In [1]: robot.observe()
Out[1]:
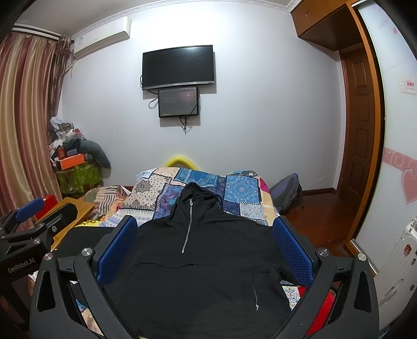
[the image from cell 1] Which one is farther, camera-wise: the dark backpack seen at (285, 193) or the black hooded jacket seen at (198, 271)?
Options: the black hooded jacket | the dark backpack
the dark backpack
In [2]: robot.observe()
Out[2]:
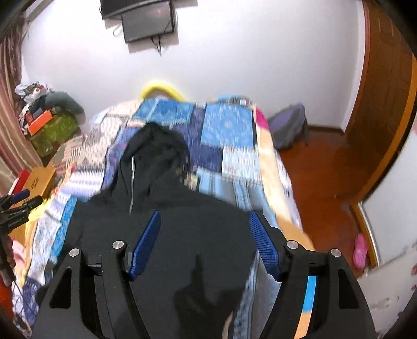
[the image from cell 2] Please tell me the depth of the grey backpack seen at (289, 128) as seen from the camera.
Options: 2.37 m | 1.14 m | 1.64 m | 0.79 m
1.14 m
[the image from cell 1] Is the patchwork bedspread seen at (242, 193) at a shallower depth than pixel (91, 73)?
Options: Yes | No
Yes
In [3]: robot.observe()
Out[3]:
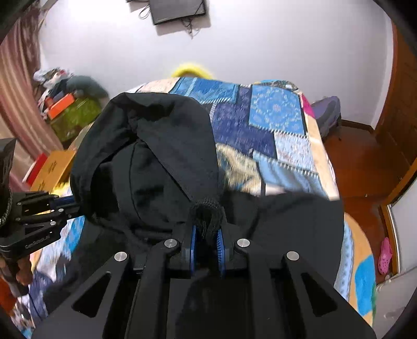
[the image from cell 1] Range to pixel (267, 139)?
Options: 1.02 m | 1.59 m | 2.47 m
1.59 m
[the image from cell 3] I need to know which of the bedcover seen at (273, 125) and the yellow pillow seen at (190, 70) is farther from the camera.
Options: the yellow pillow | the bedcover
the yellow pillow
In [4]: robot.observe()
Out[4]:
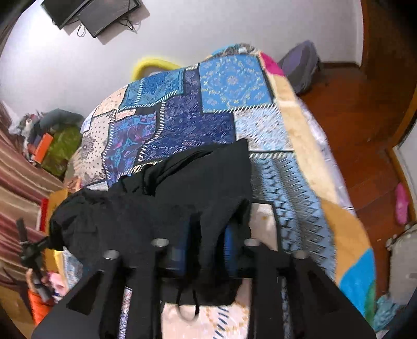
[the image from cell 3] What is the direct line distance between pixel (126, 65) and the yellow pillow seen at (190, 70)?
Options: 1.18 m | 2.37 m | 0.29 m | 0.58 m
0.58 m
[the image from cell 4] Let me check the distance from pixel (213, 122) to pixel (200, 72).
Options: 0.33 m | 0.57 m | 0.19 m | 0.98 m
0.19 m
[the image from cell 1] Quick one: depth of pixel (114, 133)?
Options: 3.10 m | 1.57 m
1.57 m
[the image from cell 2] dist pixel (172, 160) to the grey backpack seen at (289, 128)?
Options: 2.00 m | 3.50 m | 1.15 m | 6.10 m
1.15 m
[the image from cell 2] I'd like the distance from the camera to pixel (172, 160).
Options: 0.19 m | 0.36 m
0.36 m
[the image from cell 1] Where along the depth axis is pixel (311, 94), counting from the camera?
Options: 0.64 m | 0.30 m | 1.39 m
1.39 m
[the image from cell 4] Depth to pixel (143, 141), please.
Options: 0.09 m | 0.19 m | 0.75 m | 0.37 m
0.37 m
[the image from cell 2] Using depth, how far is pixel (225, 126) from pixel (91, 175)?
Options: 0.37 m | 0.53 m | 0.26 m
0.53 m
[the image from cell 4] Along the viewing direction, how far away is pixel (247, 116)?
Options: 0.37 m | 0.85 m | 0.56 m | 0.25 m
0.37 m
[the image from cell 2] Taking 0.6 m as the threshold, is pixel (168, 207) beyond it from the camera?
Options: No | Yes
No
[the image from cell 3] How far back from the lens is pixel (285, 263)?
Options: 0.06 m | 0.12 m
0.06 m
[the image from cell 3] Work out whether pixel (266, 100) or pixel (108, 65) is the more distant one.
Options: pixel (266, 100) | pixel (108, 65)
pixel (108, 65)
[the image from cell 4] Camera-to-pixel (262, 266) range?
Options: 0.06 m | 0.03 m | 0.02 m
0.06 m
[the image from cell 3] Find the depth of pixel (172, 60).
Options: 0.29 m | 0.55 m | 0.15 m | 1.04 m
1.04 m
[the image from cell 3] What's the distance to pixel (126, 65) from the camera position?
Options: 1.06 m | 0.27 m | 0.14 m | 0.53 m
1.06 m
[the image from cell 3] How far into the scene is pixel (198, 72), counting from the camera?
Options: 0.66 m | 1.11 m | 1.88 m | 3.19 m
1.11 m
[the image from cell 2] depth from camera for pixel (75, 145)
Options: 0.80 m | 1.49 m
0.80 m
